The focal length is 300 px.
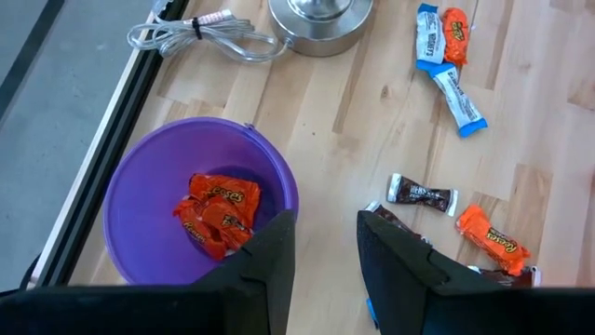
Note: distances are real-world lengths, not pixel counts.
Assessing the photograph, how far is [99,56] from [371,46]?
135.7 cm

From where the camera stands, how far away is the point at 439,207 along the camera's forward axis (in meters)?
0.33

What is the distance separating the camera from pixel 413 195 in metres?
0.33

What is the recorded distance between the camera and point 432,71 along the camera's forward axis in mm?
355

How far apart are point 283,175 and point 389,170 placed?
16.5 centimetres

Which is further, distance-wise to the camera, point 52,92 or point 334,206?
point 52,92

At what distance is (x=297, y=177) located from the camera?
350mm

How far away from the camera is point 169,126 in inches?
9.48

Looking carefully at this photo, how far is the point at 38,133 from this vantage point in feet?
4.08

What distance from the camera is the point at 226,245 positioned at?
0.31m

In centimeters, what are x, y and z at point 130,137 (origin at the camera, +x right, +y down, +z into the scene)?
(-20.0, -3.6, 36.1)

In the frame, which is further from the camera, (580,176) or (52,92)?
(52,92)

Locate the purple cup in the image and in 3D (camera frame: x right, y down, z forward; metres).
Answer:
(138, 186), at (-0.136, 0.016, 0.258)

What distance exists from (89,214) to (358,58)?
1.193ft

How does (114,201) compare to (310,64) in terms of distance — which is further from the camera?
(310,64)

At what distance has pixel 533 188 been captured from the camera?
34.3cm

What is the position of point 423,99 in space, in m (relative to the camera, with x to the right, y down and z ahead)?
(0.153, -0.083, 0.365)

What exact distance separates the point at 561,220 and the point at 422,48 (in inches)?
9.97
